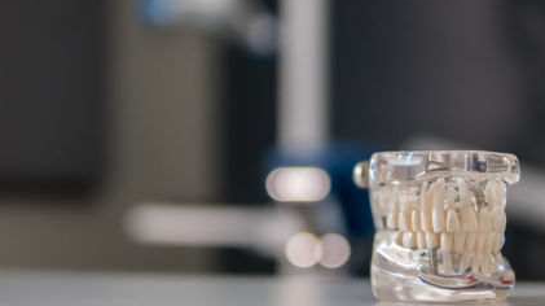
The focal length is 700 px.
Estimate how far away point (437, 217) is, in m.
0.489
